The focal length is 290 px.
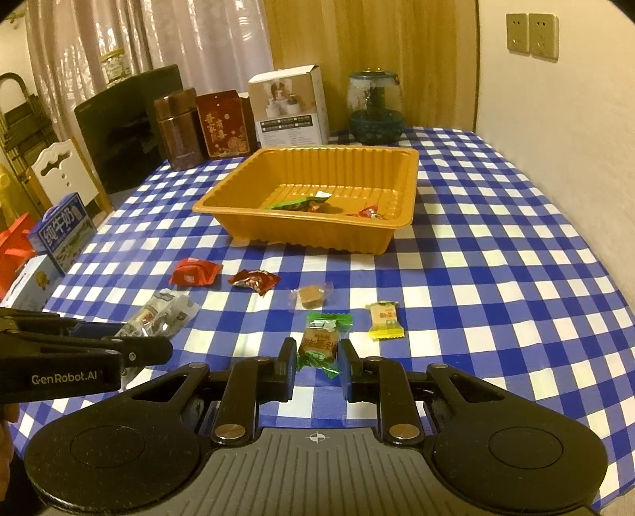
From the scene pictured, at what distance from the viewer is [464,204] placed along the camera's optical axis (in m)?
0.409

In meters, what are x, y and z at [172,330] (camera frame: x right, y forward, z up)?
(-0.101, 0.189, -0.039)

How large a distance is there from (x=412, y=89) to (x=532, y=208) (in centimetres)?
43.1

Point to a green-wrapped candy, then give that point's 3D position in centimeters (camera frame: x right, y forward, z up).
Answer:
[322, 337], at (0.3, 14.7, -3.1)

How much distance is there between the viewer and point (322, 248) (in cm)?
37.0

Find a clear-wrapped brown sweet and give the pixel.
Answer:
(310, 295)

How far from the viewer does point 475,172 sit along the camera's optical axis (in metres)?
0.482

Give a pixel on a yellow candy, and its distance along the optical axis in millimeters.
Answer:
(384, 319), 265 millimeters

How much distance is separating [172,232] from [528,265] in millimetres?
525

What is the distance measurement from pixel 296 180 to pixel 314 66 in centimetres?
28.1

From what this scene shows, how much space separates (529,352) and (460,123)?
2.193 feet

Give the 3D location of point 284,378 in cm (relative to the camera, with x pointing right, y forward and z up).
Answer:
(-1.0, 9.1, -3.3)

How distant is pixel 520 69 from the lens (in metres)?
0.374

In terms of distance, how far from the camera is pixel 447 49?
0.515 metres

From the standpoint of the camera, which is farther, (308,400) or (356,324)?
(356,324)

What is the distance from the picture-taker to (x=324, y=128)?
0.604 meters

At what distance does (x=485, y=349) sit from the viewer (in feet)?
0.773

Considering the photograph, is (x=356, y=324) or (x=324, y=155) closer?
(x=356, y=324)

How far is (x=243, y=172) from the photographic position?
17.45 inches
